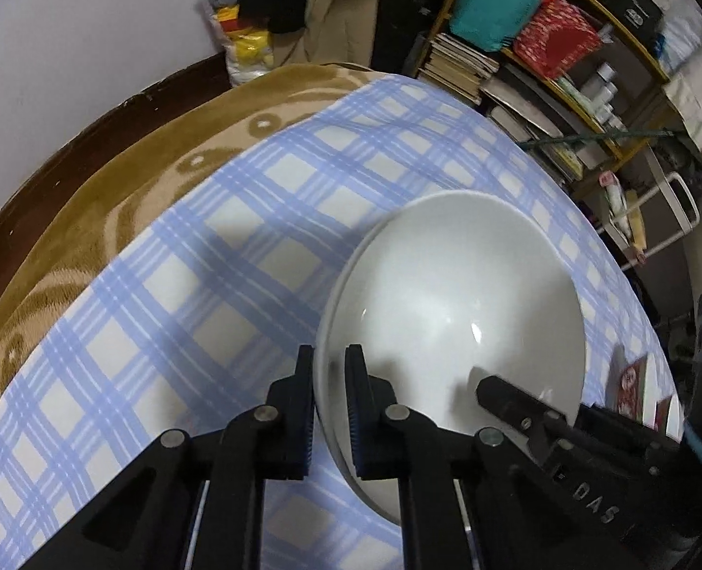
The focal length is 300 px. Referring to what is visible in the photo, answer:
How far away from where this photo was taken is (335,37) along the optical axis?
658mm

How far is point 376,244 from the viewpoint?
12.2 cm

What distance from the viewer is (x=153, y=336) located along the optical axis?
0.146 metres

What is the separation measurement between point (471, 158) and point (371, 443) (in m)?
0.278

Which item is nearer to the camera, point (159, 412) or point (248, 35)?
point (159, 412)

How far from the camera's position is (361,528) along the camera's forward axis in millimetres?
131

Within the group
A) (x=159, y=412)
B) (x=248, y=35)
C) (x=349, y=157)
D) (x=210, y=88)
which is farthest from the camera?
(x=210, y=88)

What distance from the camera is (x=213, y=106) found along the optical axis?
287mm

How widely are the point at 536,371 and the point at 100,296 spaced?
25.8cm

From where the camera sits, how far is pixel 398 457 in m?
0.066

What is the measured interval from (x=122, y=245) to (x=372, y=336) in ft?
0.555

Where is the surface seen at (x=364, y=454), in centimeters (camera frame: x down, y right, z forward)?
(4.2, 0.4, 6.7)

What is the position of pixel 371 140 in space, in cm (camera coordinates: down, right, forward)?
(-12.3, 1.9, 24.0)

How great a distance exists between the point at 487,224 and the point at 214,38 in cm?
105.2

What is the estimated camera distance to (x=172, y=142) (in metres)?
0.265

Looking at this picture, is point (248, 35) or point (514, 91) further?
point (514, 91)

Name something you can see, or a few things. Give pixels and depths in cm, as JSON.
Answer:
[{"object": "brown blanket", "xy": [102, 191], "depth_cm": 24.1}, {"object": "large white bowl", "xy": [454, 311], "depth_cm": 16.1}, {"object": "blue plaid tablecloth", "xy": [218, 271], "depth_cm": 17.0}]

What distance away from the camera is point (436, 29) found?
59.9cm
